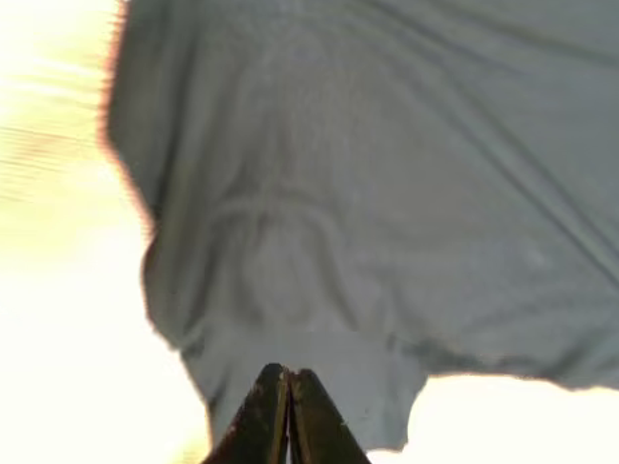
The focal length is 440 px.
Of the spot at (205, 355) and the spot at (0, 159), the one in front from the camera's view is the spot at (0, 159).
The depth of the cloth at pixel (397, 191) is 11.4 inches.
In camera coordinates, the spot at (419, 213) has a depth of 11.7 inches.
Measured from the camera, the spot at (530, 389) is 14.7 inches away.
The estimated depth of the spot at (548, 114) from the camera is 11.3 inches.
Measured from the camera, the spot at (368, 11) is 9.7 inches away.
The distance from the camera to the spot at (532, 440) comes out to 15.6 inches.
The direct distance between the cloth at pixel (397, 191) and the spot at (419, 213) works out to 0.9 inches.
